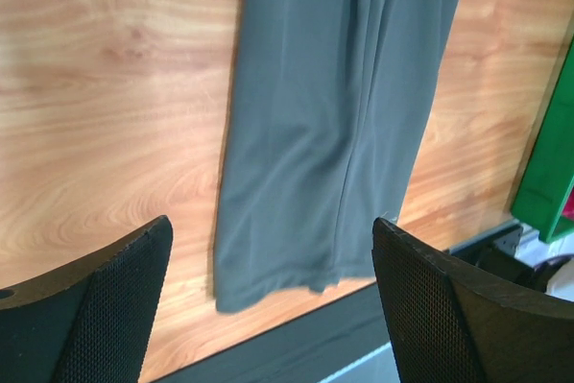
> Is the grey cloth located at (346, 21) within a radius of 5 inches around the gripper fingertips?
Nope.
